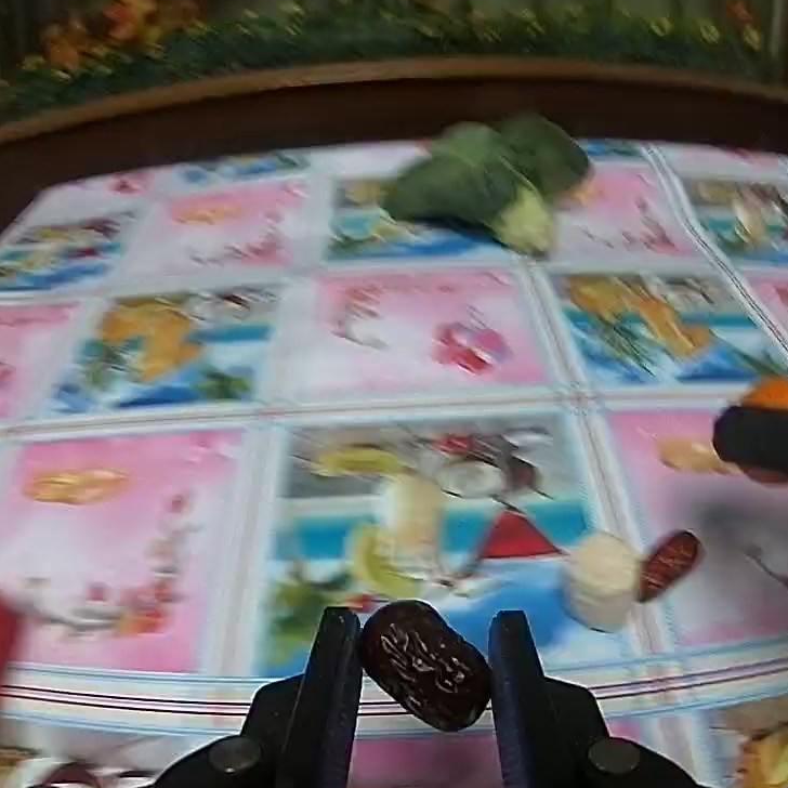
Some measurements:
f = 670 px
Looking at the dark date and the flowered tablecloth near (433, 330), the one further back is the flowered tablecloth.
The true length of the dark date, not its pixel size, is 2.7 centimetres.
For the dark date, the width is 1.7 centimetres.
